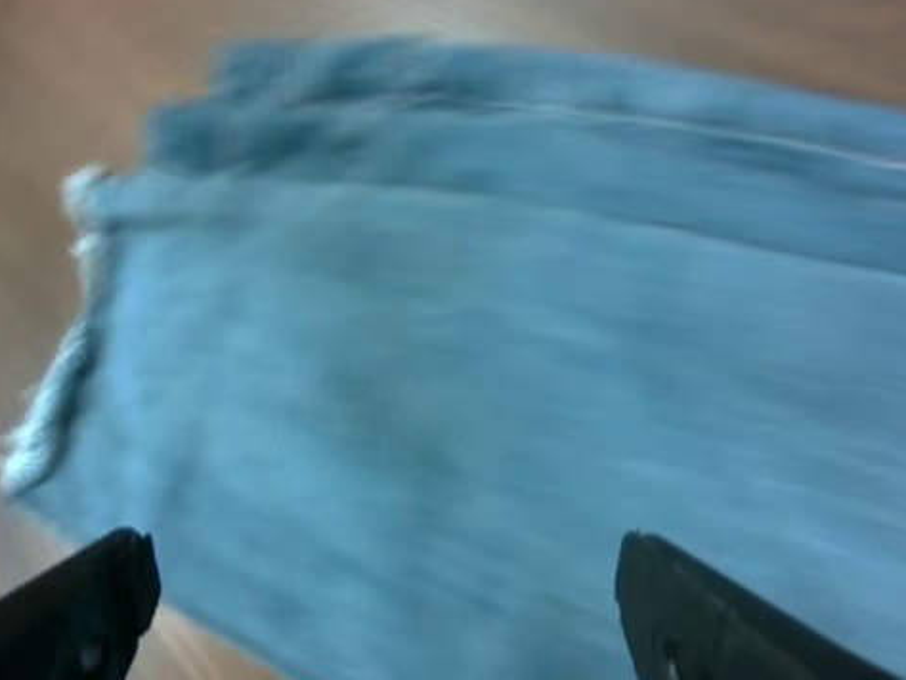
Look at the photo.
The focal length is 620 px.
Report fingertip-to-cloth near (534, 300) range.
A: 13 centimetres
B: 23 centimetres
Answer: A
